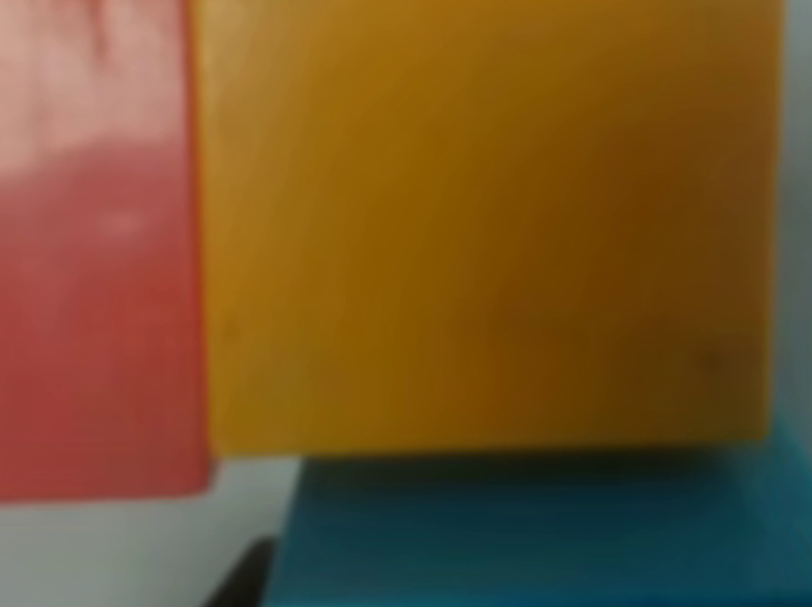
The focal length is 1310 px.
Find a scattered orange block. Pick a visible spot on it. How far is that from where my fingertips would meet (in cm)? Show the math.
Where the fingertips would meet: pixel (518, 595), depth ≈ 12.0 cm
Scattered orange block: pixel (490, 93), depth ≈ 8.8 cm
Forward = object depth − fingertip depth = 8.8 − 12.0 = -3.2 cm
Right of the fingertips ≈ -0.3 cm
Down from the fingertips ≈ -4.2 cm
Total distance = √(forward² + right² + down²) = √((-3.2)² + (-0.3)² + (-4.2)²) = 5.3 cm
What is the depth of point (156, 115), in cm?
8.7
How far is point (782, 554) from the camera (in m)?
0.10
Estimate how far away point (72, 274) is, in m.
0.09
